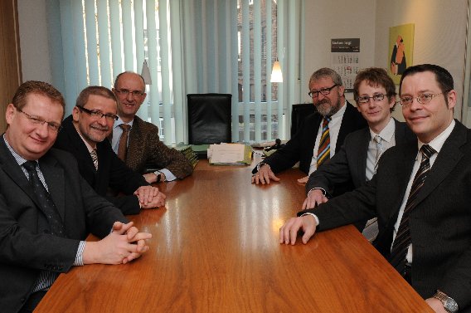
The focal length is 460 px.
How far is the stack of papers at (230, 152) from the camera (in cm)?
351.1
